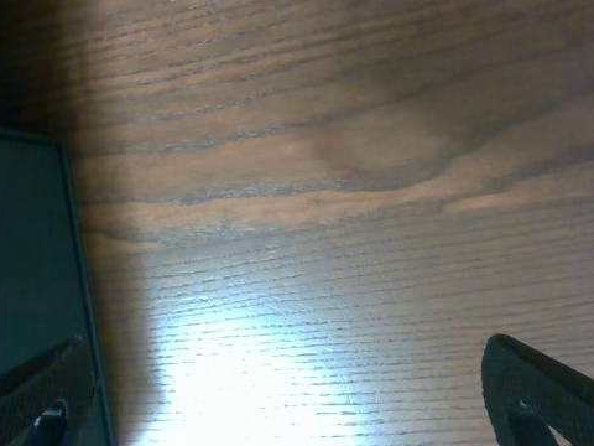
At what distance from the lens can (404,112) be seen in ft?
0.597

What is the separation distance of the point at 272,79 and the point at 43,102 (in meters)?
0.126

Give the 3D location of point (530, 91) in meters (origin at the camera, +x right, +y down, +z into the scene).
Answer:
(0.099, -0.056, 0.174)

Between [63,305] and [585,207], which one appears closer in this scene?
[585,207]

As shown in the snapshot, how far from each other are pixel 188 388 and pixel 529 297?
0.564 ft

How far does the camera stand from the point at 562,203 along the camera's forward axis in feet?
0.577

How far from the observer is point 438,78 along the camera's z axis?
0.179m

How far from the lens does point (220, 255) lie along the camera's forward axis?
201mm

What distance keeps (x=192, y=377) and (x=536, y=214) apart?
0.183m

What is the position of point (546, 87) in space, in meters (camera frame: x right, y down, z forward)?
(0.105, -0.057, 0.173)

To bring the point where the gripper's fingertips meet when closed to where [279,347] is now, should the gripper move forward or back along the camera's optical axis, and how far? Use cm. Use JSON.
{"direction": "forward", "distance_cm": 10.6}

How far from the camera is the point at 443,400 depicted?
0.191 meters

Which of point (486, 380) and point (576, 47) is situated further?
point (576, 47)

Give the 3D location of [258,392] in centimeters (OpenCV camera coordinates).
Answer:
(-2.0, 8.6, 20.5)

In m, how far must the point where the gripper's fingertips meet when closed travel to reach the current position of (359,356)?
0.110

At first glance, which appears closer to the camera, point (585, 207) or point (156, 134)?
point (585, 207)

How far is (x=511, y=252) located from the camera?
181mm

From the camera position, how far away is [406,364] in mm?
192

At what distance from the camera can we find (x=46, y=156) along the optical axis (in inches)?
7.73

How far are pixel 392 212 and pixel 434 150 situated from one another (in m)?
0.033

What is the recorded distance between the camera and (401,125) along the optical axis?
18.3 centimetres

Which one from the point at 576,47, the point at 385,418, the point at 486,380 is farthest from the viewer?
the point at 385,418

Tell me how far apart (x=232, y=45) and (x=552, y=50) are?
5.53 inches

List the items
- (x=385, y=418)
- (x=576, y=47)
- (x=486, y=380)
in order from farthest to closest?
(x=385, y=418)
(x=576, y=47)
(x=486, y=380)

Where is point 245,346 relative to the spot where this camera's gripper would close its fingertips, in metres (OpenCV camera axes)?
(-0.022, 0.028, 0.109)

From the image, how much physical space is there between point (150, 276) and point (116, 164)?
6.1 centimetres

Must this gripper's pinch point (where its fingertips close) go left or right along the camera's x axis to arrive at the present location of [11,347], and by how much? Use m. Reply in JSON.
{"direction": "left", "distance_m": 0.117}
